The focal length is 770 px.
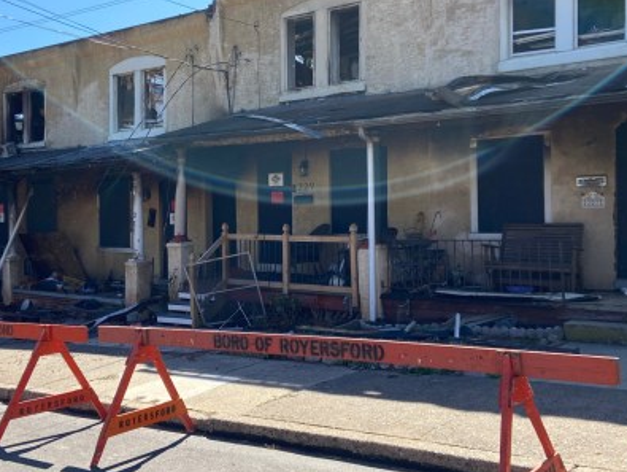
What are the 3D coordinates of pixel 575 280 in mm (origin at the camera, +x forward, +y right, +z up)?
(11108, 3675, -619)

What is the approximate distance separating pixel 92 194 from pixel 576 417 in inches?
543

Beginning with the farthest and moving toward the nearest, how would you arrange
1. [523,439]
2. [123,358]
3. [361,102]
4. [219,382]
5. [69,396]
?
[361,102], [123,358], [219,382], [69,396], [523,439]

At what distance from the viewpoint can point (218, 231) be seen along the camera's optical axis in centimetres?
1593

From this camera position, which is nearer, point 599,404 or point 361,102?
point 599,404

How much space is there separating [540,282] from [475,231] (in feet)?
4.79

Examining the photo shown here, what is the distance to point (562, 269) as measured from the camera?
35.4 feet

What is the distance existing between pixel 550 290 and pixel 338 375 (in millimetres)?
3923

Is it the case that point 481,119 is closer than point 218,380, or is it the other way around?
point 218,380

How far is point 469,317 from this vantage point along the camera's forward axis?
10.8 metres

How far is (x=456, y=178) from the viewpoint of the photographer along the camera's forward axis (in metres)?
12.5

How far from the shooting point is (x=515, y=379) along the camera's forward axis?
183 inches

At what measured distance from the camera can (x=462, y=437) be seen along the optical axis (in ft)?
20.0

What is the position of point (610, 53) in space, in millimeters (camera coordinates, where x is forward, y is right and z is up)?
(11177, 4225, 2607)

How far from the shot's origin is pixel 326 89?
1419 cm

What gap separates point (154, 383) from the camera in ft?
28.4

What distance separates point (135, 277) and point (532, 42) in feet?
26.3

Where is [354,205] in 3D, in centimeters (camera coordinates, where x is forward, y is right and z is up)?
(1370, 72, 54)

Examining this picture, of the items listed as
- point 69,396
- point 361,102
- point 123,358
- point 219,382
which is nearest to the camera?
point 69,396

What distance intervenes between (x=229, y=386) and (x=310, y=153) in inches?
259

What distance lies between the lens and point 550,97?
9451 mm

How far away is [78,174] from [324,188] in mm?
7069
